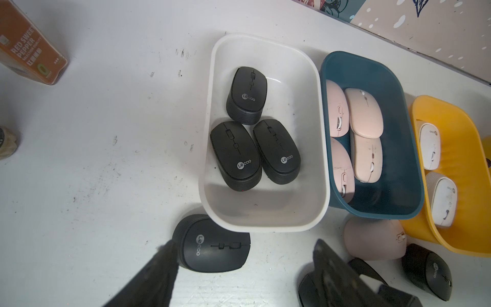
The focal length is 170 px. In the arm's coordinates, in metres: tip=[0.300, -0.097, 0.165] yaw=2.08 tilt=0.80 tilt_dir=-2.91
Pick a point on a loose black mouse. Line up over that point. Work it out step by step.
Loose black mouse: pixel (212, 247)
Where the gripper would land: (220, 228)
Offset right in the image ≈ -0.004 m
Offset up in the image ≈ -0.023 m
Image right, in the arm's axes = (cos(yaw), sin(yaw)) = (cos(2.08), sin(2.08)) = (-0.487, 0.873)
Image up, in the arm's axes = (-sin(yaw), cos(yaw)) = (-0.873, -0.487)
Move = offset right × image right + offset up × image up = -0.004 × (-0.487, 0.873) + (-0.023) × (-0.873, -0.487) = (0.022, 0.008) m
New position = tip + move = (0.300, -0.097) + (0.022, 0.008) = (0.322, -0.089) m
Distance to move = √(0.022² + 0.008²) = 0.023 m
Lined up already (within 0.02 m)? 0.023 ≥ 0.02, so no
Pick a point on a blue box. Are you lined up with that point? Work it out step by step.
Blue box: pixel (398, 149)
Where the gripper would land: (220, 228)
Offset right in the image ≈ 0.304 m
Offset up in the image ≈ 0.107 m
Image right, in the arm's axes = (cos(yaw), sin(yaw)) = (cos(2.08), sin(2.08)) = (-0.487, 0.873)
Image up, in the arm's axes = (-sin(yaw), cos(yaw)) = (-0.873, -0.487)
Move = offset right × image right + offset up × image up = 0.304 × (-0.487, 0.873) + 0.107 × (-0.873, -0.487) = (-0.241, 0.213) m
New position = tip + move = (0.300, -0.097) + (-0.241, 0.213) = (0.059, 0.116) m
Distance to move = √((-0.241)² + 0.213²) = 0.322 m
Lined up (within 0.02 m)? 0.322 ≥ 0.02, so no
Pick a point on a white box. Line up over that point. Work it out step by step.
White box: pixel (209, 106)
Where the gripper would land: (220, 228)
Offset right in the image ≈ -0.019 m
Offset up in the image ≈ 0.126 m
Image right, in the arm's axes = (cos(yaw), sin(yaw)) = (cos(2.08), sin(2.08)) = (-0.487, 0.873)
Image up, in the arm's axes = (-sin(yaw), cos(yaw)) = (-0.873, -0.487)
Move = offset right × image right + offset up × image up = -0.019 × (-0.487, 0.873) + 0.126 × (-0.873, -0.487) = (-0.101, -0.078) m
New position = tip + move = (0.300, -0.097) + (-0.101, -0.078) = (0.199, -0.175) m
Distance to move = √((-0.101)² + (-0.078)²) = 0.128 m
Lined up already (within 0.02 m)? 0.128 ≥ 0.02, so no
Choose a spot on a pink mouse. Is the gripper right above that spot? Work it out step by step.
Pink mouse: pixel (372, 239)
Where the gripper would land: (220, 228)
Offset right in the image ≈ 0.231 m
Offset up in the image ≈ -0.024 m
Image right, in the arm's axes = (cos(yaw), sin(yaw)) = (cos(2.08), sin(2.08)) = (-0.487, 0.873)
Image up, in the arm's axes = (-sin(yaw), cos(yaw)) = (-0.873, -0.487)
Move = offset right × image right + offset up × image up = 0.231 × (-0.487, 0.873) + (-0.024) × (-0.873, -0.487) = (-0.092, 0.213) m
New position = tip + move = (0.300, -0.097) + (-0.092, 0.213) = (0.208, 0.116) m
Distance to move = √((-0.092)² + 0.213²) = 0.232 m
Lined up (within 0.02 m)? 0.232 ≥ 0.02, so no
